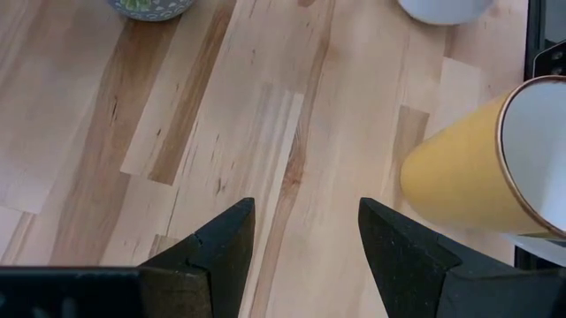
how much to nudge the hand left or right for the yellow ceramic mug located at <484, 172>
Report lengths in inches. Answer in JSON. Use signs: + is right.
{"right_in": 4.1}
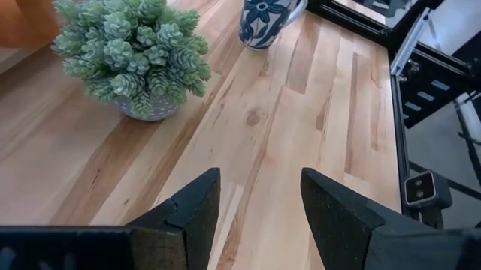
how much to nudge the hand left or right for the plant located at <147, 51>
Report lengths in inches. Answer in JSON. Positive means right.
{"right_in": -3.8}
